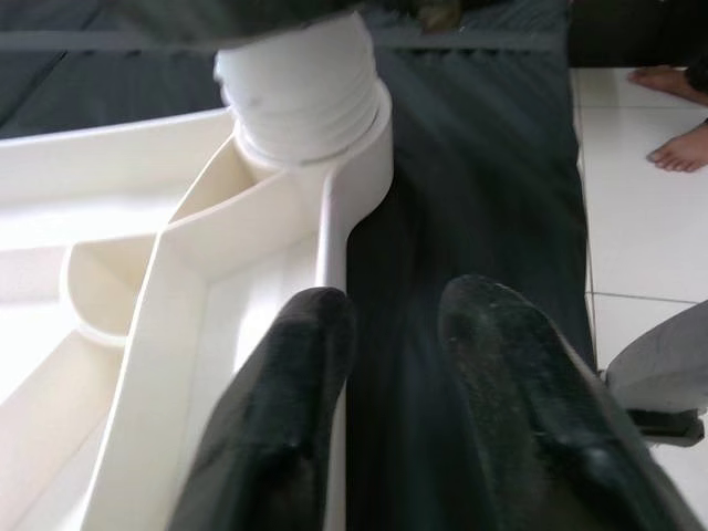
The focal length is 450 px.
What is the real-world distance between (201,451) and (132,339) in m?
0.095

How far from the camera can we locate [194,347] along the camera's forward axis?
171mm

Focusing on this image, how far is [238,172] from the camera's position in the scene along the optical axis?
0.617ft

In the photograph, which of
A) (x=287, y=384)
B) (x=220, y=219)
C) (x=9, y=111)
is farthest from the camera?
(x=9, y=111)

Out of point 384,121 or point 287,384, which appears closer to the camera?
point 287,384

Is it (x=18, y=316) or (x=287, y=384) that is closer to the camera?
(x=287, y=384)

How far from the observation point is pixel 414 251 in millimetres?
193

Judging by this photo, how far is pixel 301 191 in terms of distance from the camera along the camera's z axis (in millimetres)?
173

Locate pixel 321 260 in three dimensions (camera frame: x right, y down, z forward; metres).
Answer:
(-0.010, -0.001, 0.122)

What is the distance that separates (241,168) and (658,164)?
1057 mm

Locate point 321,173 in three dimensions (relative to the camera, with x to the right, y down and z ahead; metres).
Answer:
(-0.015, -0.035, 0.173)

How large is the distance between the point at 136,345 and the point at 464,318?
0.109m

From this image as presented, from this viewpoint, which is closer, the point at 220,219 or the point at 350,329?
the point at 350,329

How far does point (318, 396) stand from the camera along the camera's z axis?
0.062 metres

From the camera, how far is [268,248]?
188mm

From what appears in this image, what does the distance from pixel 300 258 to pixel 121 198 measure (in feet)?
0.376

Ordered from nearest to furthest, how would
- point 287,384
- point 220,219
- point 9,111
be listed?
point 287,384 < point 220,219 < point 9,111

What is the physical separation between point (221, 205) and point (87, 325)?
65 millimetres

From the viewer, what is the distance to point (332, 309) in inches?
3.20

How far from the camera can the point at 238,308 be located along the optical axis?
7.19 inches

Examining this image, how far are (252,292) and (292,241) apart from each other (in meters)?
0.027

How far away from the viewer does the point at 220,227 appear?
0.565ft

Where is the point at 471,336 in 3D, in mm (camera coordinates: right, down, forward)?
(20, 13, 81)
